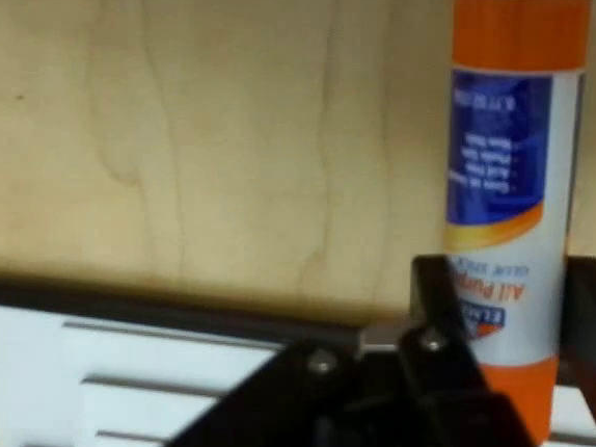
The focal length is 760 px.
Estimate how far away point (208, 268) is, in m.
0.231
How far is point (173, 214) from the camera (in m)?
0.225
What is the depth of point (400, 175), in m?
0.212
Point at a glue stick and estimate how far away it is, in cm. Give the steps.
Position in the image: (506, 159)
Endpoints: (446, 217), (568, 222)
Span in the image = √((568 − 446)² + (222 − 217)²) = 122 px
Actual span ≈ 2.4 cm
Depth = focal length × actual span ÷ span in the image = 760 × 2.4 ÷ 122 = 15.0 cm
